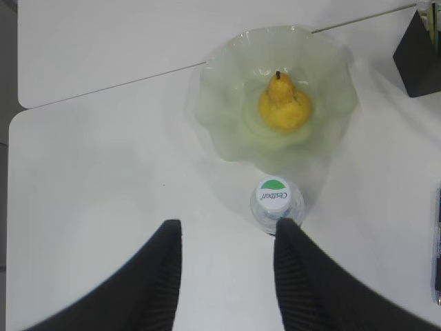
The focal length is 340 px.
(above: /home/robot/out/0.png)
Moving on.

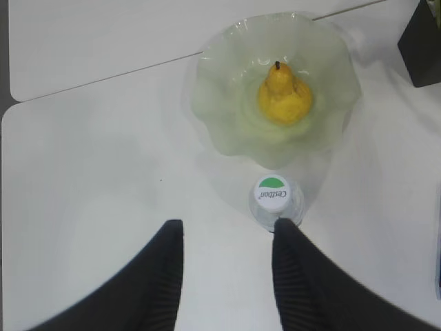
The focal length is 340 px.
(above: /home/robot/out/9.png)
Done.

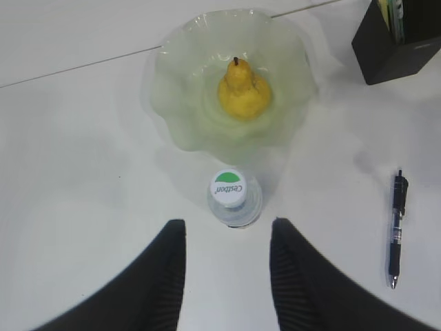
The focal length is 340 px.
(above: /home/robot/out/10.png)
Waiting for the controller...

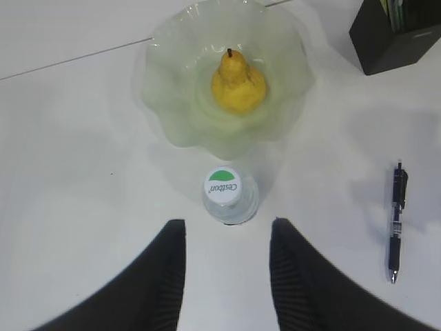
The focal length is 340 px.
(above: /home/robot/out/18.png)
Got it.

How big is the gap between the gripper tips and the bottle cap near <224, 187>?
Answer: 15.7 centimeters from the fingertips.
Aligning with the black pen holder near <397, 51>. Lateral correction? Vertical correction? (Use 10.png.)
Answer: Shift 20.0 centimeters to the right and 4.2 centimeters up.
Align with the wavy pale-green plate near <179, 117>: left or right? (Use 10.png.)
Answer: From what I can see, left.
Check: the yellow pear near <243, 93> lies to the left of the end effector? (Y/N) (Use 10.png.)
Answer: N
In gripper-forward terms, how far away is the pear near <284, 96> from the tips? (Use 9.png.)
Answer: Around 32.2 centimeters forward.
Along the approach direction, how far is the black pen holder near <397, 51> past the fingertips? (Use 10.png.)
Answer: That'd be 31.3 centimeters.
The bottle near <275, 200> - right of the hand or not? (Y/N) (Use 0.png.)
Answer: Y
